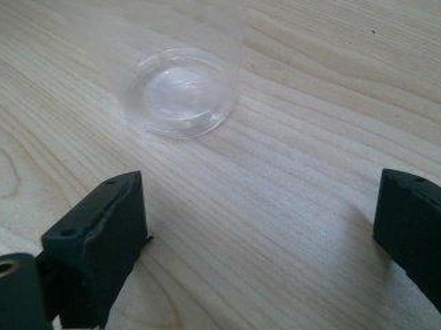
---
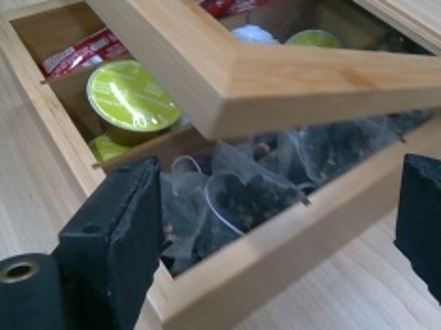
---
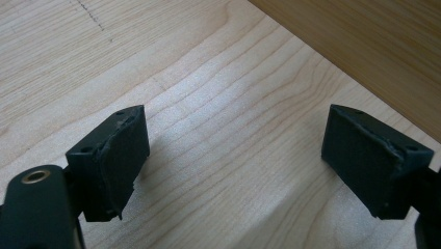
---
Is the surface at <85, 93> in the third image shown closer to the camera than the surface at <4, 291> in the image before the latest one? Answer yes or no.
no
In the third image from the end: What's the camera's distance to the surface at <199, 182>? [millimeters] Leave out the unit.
111
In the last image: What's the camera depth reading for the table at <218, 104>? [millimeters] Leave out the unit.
110
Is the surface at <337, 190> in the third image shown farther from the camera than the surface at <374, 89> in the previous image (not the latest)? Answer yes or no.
no
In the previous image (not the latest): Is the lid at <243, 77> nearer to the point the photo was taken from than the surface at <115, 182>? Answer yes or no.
no
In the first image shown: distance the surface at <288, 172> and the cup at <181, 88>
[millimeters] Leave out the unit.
58
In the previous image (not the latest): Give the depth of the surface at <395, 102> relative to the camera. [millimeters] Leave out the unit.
165
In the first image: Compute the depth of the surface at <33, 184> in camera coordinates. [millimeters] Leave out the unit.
113
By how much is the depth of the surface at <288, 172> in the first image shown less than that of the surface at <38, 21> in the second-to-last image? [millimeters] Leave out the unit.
159
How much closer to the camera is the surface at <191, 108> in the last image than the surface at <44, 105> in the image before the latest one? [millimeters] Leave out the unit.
107
